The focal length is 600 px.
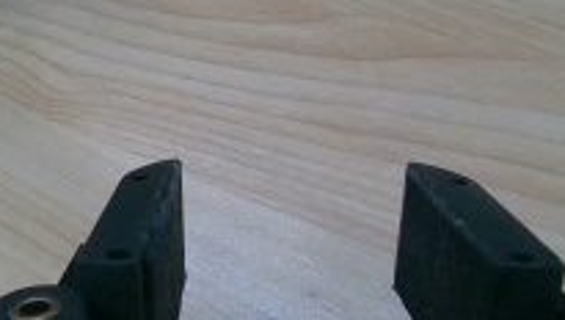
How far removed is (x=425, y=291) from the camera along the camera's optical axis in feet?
0.305

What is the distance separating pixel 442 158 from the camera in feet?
0.546

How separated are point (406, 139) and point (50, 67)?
0.375 feet

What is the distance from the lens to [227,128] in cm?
17.4

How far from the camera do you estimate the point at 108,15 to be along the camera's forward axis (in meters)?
0.211

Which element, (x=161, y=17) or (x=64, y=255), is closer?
(x=64, y=255)

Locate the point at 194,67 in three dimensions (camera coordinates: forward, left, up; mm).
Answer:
(192, 28, 29)

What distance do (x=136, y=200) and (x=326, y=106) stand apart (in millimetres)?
100

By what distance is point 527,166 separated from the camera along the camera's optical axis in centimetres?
16.5

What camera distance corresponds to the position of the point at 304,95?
183 mm

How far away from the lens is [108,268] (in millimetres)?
70

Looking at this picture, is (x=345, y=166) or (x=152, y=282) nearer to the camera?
(x=152, y=282)

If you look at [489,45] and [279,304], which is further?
[489,45]

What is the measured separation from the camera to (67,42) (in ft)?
0.658

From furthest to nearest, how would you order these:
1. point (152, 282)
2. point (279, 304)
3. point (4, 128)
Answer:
point (4, 128) → point (279, 304) → point (152, 282)

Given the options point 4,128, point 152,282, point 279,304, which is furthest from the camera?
point 4,128

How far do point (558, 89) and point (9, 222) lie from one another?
16.1 cm

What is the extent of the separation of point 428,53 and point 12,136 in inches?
5.14

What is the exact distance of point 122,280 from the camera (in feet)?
0.231

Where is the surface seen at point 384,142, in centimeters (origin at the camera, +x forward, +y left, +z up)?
(17.1, -2.8, 0.5)

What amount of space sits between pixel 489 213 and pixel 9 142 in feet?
0.451

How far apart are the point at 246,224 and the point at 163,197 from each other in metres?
0.063

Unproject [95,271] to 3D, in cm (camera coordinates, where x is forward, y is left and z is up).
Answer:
(7.0, 2.3, -1.3)
